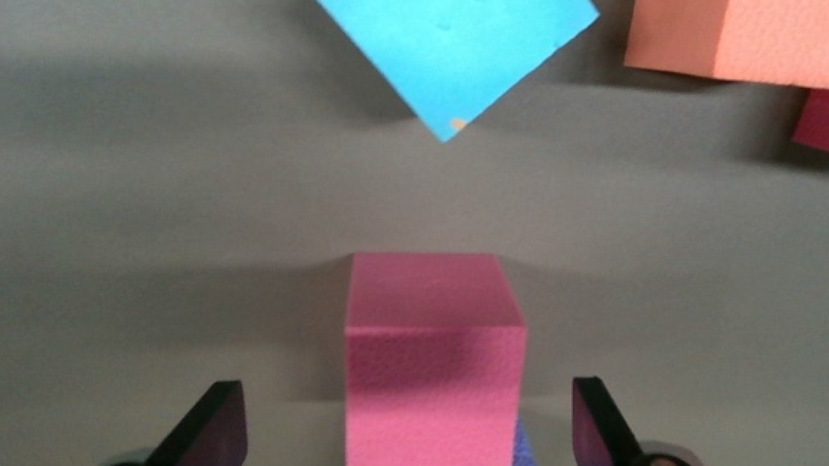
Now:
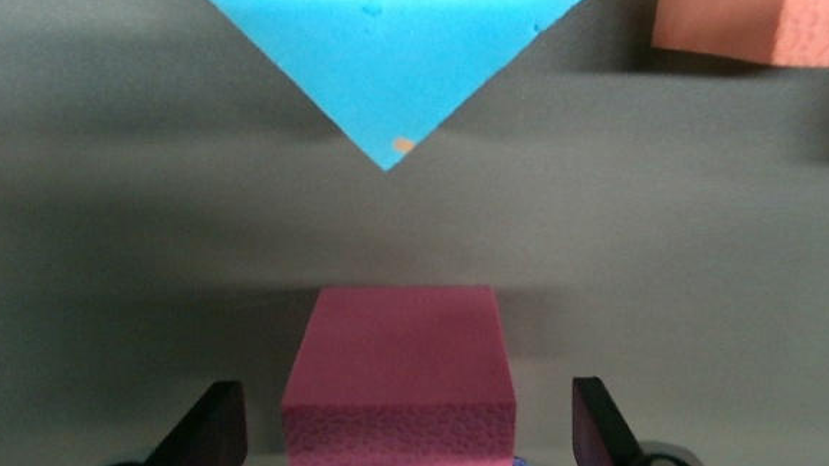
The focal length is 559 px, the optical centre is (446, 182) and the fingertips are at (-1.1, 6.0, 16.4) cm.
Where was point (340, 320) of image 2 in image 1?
[376, 277]
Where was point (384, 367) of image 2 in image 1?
[423, 306]
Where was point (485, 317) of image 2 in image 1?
[496, 275]
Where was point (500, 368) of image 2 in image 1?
[516, 306]
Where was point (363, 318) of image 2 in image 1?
[395, 276]
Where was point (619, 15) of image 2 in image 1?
[600, 41]
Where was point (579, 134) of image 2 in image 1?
[567, 132]
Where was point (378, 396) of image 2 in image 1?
[420, 323]
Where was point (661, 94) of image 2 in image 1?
[630, 103]
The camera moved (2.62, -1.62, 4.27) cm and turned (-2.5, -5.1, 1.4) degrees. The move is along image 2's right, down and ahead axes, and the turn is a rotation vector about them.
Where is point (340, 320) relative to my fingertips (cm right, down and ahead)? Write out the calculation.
Match in image 1: (376, 277)
Lens distortion: small
Corrected for the turn = (376, 277) rotated by (2.5, 5.1, -1.4) degrees = (428, 253)
Parallax in x = 428 - 340 = 88 px
Pixels from centre = 428 - 446 = -18 px
Depth = (focal length * move right - pixels from centre * move ahead) / parallax = (559 * 2.62 - (-18) * 4.27) / 88 = (1464.58 - (-76.86)) / 88 = 1541.44 / 88 = 17.5 cm
Right of the camera = (x - centre x) * depth / focal length = (340 - 446) * 17.5 / 559 = -3.3 cm
Down from the camera = (y - centre y) * depth / focal length = (320 - 182) * 17.5 / 559 = 4.3 cm
From the fingertips = (right, down, depth) - fingertips = (-3.3, 4.3, 17.5) - (-1.1, 6.0, 16.4) = (-2.2, -1.7, 1.1) cm
Would the fingertips close on that exact spot? maybe
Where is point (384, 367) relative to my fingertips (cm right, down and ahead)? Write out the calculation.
Match in image 1: (423, 306)
Lens distortion: small
Corrected for the turn = (423, 306) rotated by (2.5, 5.1, -1.4) degrees = (475, 281)
Parallax in x = 475 - 384 = 91 px
Pixels from centre = 475 - 446 = 29 px
Depth = (focal length * move right - pixels from centre * move ahead) / parallax = (559 * 2.62 - 29 * 4.27) / 91 = (1464.58 - 123.83) / 91 = 1340.75 / 91 = 14.7 cm
Right of the camera = (x - centre x) * depth / focal length = (384 - 446) * 14.7 / 559 = -1.6 cm
Down from the camera = (y - centre y) * depth / focal length = (367 - 182) * 14.7 / 559 = 4.9 cm
From the fingertips = (right, down, depth) - fingertips = (-1.6, 4.9, 14.7) - (-1.1, 6.0, 16.4) = (-0.5, -1.1, -1.7) cm
Would the fingertips close on that exact spot? maybe
